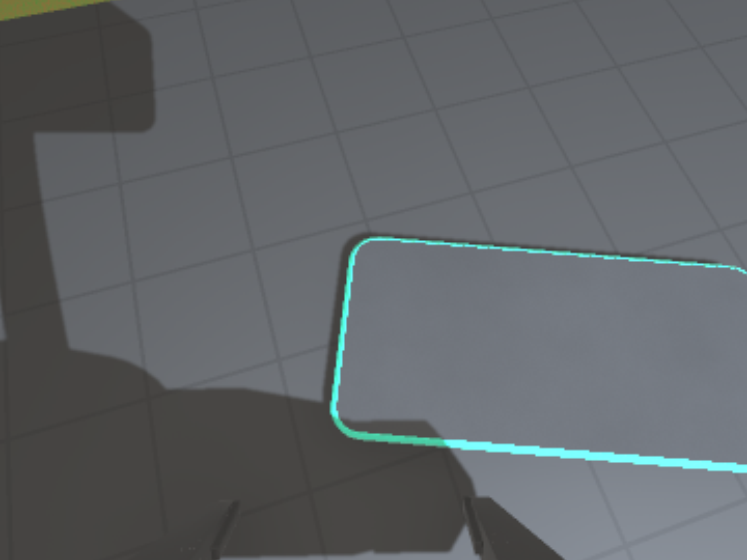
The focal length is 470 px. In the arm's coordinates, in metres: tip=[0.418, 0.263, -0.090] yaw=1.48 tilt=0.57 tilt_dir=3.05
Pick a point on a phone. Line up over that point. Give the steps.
Phone: at (559, 355)
Spot straight below the gripper: (353, 503)
Gap right in the image ≈ 0.074 m
Gap up in the image ≈ 0.048 m
Image right, in the arm's axes = (cos(yaw), sin(yaw)) = (cos(1.48), sin(1.48)) = (0.091, 0.996)
Image up, in the arm's axes = (-sin(yaw), cos(yaw)) = (-0.996, 0.091)
Move = gap right · image right + gap up · image up = 0.074 · (0.091, 0.996) + 0.048 · (-0.996, 0.091) = (-0.041, 0.078) m
Goal = tip + move = (0.418, 0.263) + (-0.041, 0.078) = (0.377, 0.341) m
Length of the move = √((-0.041)² + 0.078²) = 0.088 m
Lined up already (within 0.02 m)? 0.088 ≥ 0.02, so no
